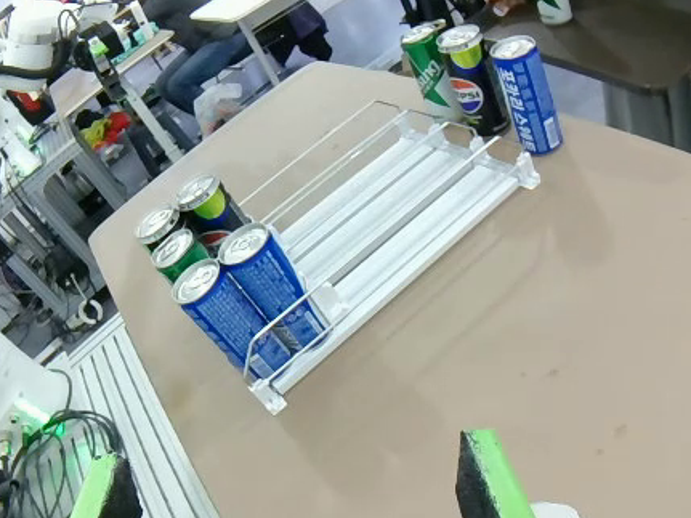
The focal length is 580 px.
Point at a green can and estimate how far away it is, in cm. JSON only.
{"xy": [181, 249], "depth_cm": 55.6}
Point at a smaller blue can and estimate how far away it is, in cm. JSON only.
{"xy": [252, 257], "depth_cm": 49.4}
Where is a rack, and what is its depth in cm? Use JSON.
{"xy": [363, 223], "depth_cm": 68.2}
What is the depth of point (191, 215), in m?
0.618
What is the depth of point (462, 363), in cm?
49.5
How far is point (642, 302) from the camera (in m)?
0.445
